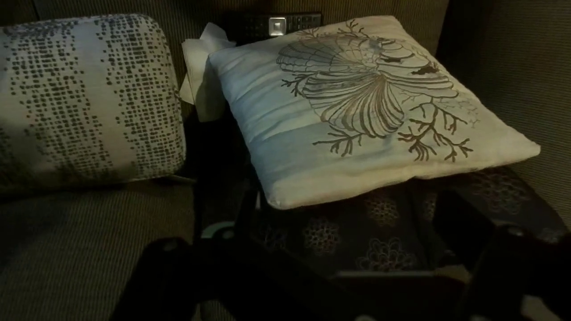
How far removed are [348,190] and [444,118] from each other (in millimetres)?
187

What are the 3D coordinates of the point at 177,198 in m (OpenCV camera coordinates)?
(-0.230, 0.076, 0.685)

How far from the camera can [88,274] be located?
48.0 cm

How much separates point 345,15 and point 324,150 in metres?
0.42

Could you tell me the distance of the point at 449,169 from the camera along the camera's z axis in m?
0.43

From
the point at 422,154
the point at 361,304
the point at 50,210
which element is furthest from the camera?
the point at 50,210

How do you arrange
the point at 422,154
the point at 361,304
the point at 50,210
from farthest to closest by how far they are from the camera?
the point at 50,210
the point at 422,154
the point at 361,304

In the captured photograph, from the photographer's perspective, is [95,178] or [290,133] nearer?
[290,133]

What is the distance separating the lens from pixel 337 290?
0.08m

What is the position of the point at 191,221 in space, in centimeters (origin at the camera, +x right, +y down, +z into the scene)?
(-19.8, 12.2, 67.6)

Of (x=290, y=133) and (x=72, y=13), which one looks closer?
(x=290, y=133)

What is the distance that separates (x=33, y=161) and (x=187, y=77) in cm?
29.4

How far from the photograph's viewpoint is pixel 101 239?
521 mm

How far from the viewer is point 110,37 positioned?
0.49 m

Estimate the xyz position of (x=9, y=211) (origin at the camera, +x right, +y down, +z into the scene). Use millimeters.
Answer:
(-450, 80, 530)

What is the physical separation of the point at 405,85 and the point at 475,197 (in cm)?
19.8

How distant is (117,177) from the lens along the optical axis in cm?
56.4

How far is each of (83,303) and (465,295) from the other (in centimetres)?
52.5

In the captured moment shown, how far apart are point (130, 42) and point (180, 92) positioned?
0.555ft

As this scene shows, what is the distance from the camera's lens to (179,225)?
0.63 meters

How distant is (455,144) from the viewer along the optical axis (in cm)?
43.1

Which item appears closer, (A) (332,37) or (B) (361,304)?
(B) (361,304)

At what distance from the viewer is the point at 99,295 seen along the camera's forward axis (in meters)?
0.46
